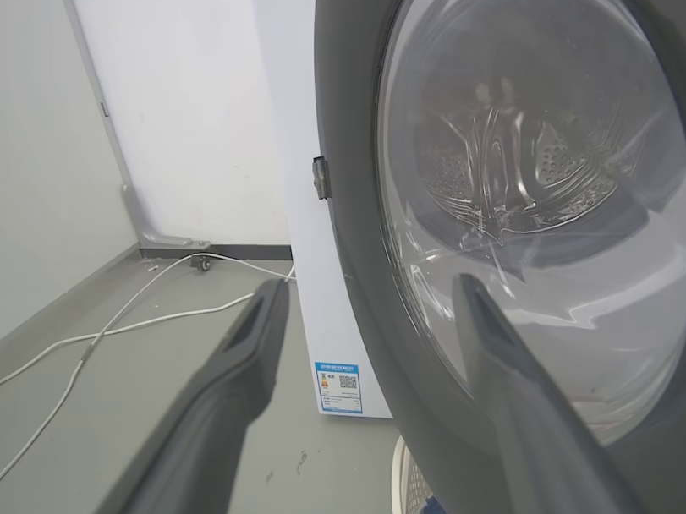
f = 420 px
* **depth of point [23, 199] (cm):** 96
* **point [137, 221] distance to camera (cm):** 128
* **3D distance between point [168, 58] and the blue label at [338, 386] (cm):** 89
